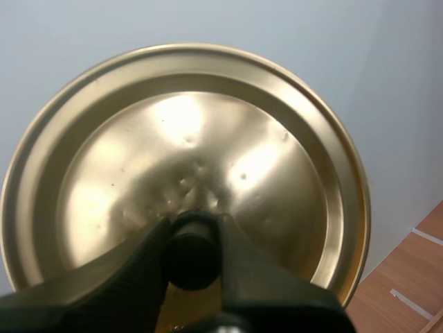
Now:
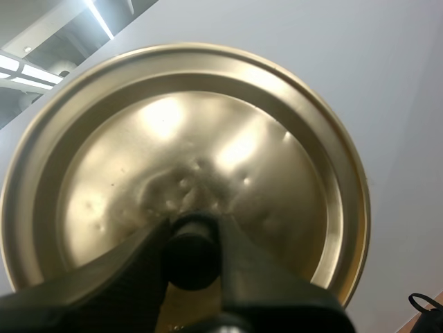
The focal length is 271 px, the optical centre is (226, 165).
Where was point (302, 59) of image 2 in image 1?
[249, 41]
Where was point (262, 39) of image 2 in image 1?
[206, 11]
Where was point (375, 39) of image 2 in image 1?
[323, 33]
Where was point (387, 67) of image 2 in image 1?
[331, 64]
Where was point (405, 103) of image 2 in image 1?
[345, 102]
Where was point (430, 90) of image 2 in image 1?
[367, 93]
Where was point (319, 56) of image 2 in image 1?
[266, 41]
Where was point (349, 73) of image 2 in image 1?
[295, 64]
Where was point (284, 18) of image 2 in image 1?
out of view
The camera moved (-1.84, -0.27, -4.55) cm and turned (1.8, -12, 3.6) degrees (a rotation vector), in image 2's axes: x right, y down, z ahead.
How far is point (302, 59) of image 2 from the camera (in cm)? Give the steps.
In image 1: (249, 41)
Lens distortion: small
Corrected for the turn = (249, 41) rotated by (-1.8, 12, -3.6) degrees = (299, 44)
Shift in y = 44 − 59 = -15 px
Pixels from centre = 44 − 165 = -121 px
Depth = (focal length × move down − pixels from centre × move ahead) / shift = (271 × (-0.27) − (-121) × (-4.55)) / (-15) = (-73.17 − 550.55) / (-15) = -623.72 / (-15) = 41.6 cm
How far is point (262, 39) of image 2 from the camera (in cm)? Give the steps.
In image 1: (206, 11)
Lens distortion: small
Corrected for the turn = (206, 11) rotated by (-1.8, 12, -3.6) degrees = (254, 21)
Shift in y = 21 − 39 = -18 px
Pixels from centre = 21 − 165 = -144 px
Depth = (focal length × move down − pixels from centre × move ahead) / shift = (271 × (-0.27) − (-144) × (-4.55)) / (-18) = (-73.17 − 655.2) / (-18) = -728.37 / (-18) = 40.5 cm
